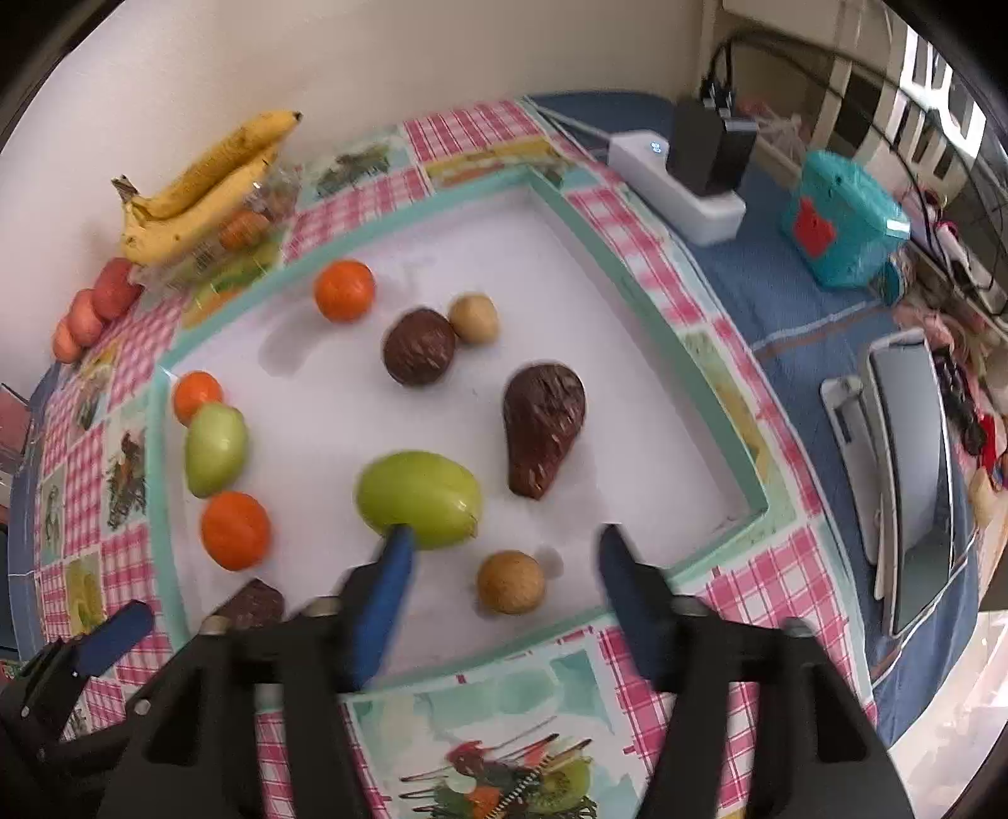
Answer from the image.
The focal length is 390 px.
If this photo were flipped upside down, would the white power strip at (709, 220) appear below the small round brown fruit at (509, 578)? yes
Should a gripper that must stay clear of the white power strip at (709, 220) avoid moving right from the small tan fruit at (474, 319), as seen by the camera? yes
Starting at the small round brown fruit at (509, 578) in the picture, which direction, right or left, leads horizontally to the white power strip at (709, 220)? right
Suppose someone pokes the white tray at (659, 462) so it slides right in the picture; does it go toward the centre or away from the centre of the frame? away from the centre
